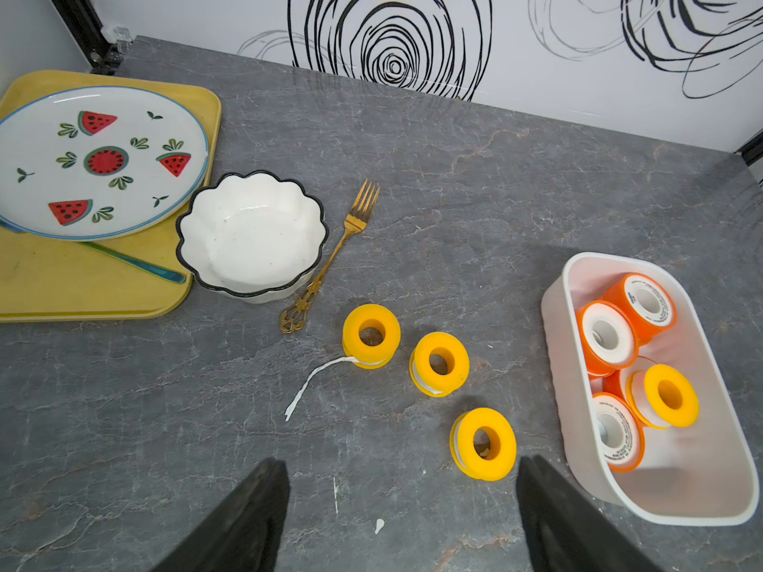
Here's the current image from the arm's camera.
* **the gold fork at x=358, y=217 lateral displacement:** Left: 54 millimetres.
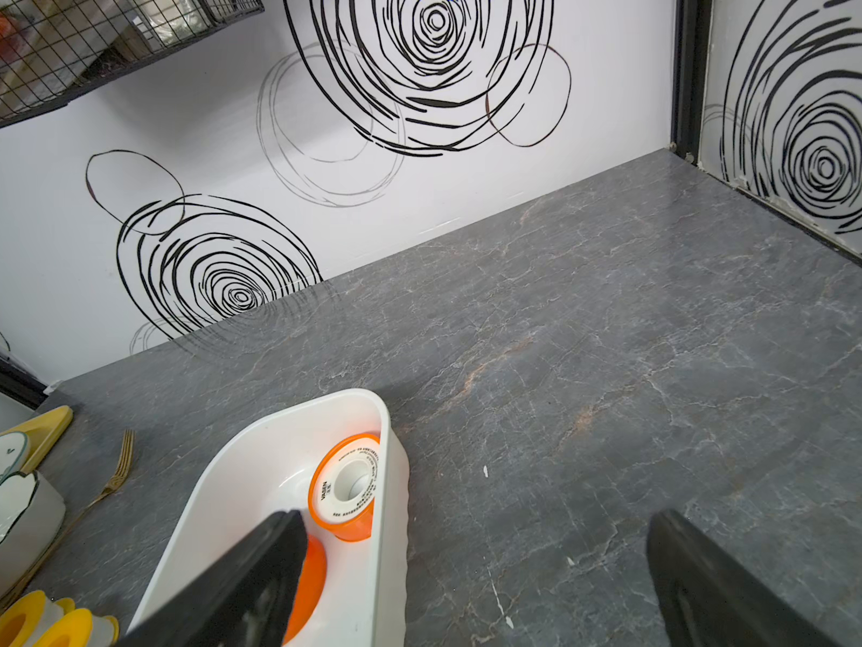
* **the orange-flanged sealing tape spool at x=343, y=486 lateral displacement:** Left: 106 millimetres.
